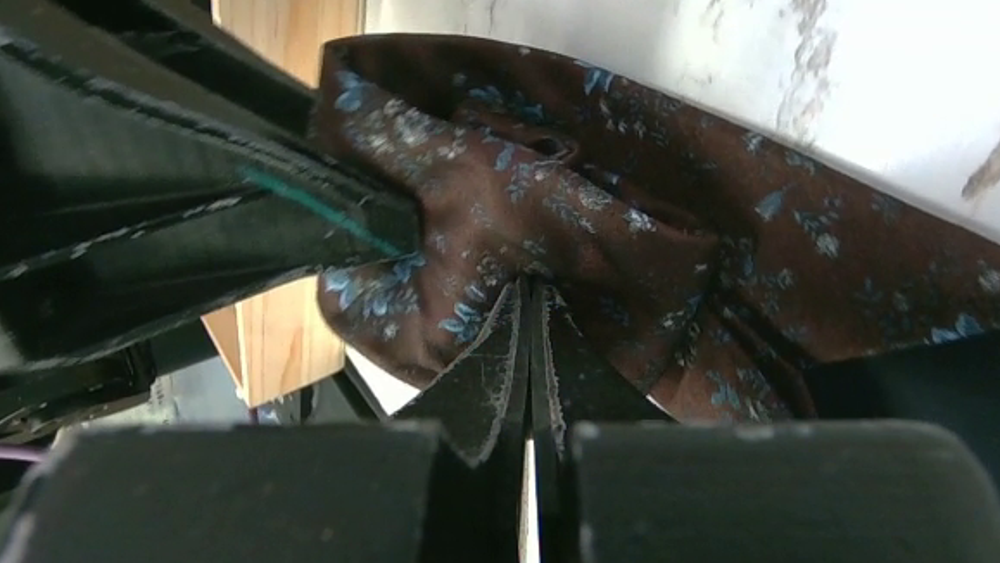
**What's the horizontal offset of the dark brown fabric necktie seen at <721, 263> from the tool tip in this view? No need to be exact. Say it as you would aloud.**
Right by thirty-nine millimetres

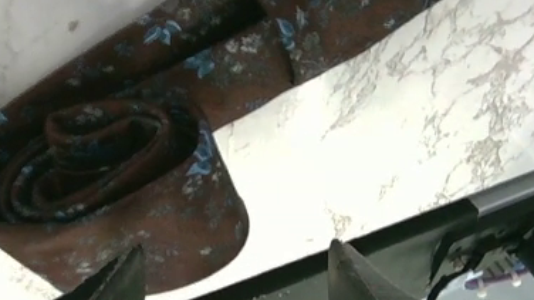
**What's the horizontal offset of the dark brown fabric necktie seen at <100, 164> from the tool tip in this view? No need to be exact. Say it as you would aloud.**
Left by forty-two millimetres

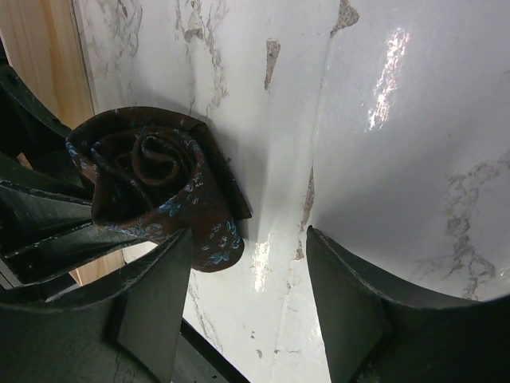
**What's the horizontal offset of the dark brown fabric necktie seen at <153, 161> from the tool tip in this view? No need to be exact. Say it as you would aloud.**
Left by forty-nine millimetres

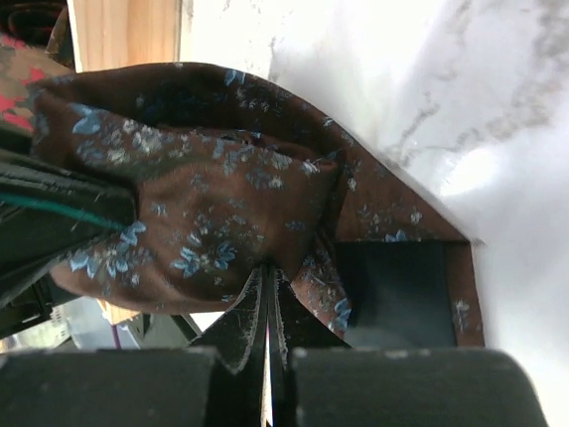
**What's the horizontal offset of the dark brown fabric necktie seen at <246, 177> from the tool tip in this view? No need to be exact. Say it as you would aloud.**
Left by six millimetres

